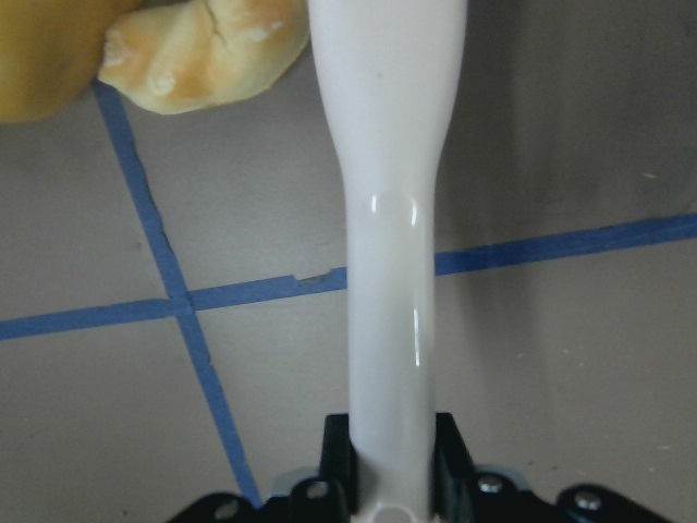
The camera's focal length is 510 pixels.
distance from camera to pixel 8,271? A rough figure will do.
roughly 23 cm

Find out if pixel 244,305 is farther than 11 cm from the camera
yep

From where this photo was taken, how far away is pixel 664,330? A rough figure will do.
roughly 20 cm

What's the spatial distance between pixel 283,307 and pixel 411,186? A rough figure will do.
roughly 11 cm

